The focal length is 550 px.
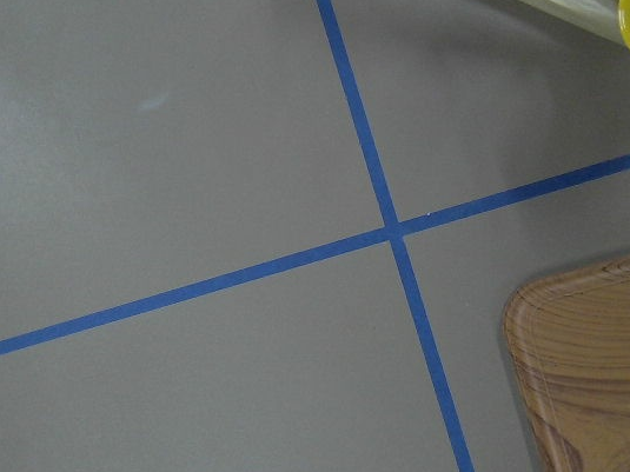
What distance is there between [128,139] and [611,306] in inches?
14.11

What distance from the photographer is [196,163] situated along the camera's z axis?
402 millimetres

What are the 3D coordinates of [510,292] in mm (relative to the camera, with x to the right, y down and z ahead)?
(137, 40, 386)

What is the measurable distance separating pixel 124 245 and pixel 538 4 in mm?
341

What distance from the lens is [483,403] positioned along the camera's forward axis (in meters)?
0.383

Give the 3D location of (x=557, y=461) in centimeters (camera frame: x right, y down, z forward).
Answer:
(16.1, 15.1, 36.3)

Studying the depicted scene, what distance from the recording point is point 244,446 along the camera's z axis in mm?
391

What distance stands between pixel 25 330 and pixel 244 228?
7.20 inches

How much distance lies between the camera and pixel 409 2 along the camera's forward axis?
15.76 inches

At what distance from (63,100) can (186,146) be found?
4.02 inches

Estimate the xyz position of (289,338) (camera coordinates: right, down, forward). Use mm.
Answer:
(-19, 74, 393)

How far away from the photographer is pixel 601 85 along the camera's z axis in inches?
15.37

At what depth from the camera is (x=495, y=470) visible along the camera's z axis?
14.99 inches

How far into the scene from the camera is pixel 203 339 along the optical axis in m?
0.396

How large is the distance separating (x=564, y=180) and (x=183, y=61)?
11.31 inches

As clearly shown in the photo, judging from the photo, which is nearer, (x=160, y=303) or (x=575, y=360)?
(x=575, y=360)

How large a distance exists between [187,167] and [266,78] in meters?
0.087

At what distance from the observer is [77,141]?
408 millimetres

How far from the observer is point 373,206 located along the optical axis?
394 mm

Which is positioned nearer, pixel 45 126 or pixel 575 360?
pixel 575 360
